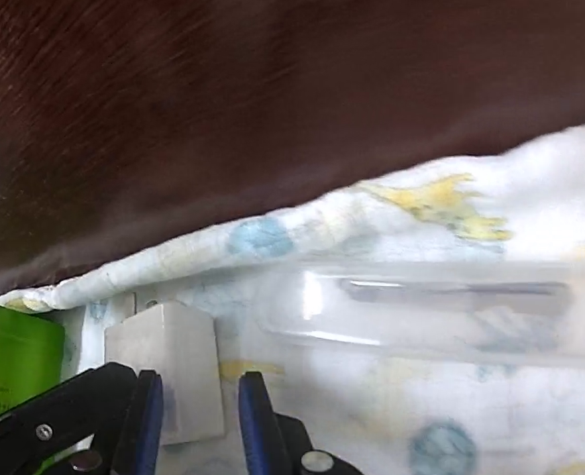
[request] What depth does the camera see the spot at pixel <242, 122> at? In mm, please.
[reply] About 93 mm from the camera.
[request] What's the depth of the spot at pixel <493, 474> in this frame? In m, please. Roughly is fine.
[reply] Its depth is about 0.09 m.
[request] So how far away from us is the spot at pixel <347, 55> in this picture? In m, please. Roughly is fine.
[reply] The camera is 0.08 m from the spot at pixel <347, 55>.
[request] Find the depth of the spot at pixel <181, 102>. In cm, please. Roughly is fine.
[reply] About 9 cm.
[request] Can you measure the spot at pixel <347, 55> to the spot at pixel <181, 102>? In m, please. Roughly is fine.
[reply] Approximately 0.04 m.
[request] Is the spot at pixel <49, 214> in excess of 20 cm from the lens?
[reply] No.
